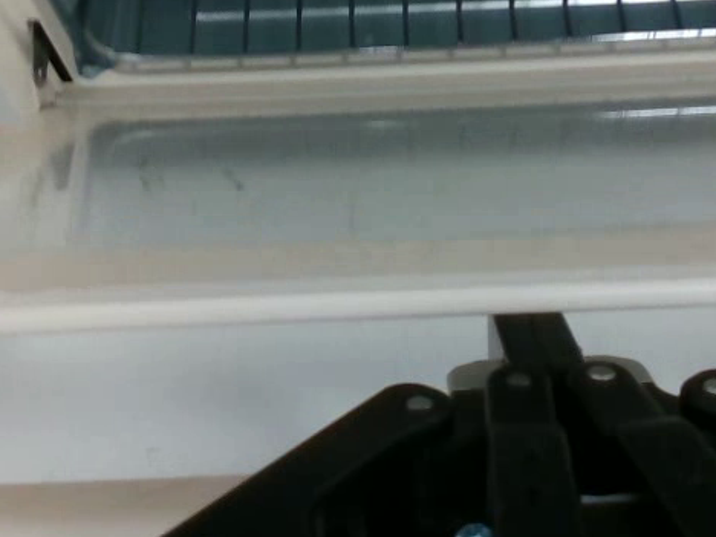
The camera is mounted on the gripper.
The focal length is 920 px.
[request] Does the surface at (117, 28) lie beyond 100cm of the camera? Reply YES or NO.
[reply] NO.
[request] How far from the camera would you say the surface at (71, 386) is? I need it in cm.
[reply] Estimated at 38.8cm.
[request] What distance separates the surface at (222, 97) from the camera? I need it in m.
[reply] About 0.389m from the camera.
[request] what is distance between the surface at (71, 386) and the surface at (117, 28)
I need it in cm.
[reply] Just about 16.1cm.
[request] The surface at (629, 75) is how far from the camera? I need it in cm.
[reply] Approximately 38.6cm.
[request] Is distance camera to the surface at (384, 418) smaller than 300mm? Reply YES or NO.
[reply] YES.
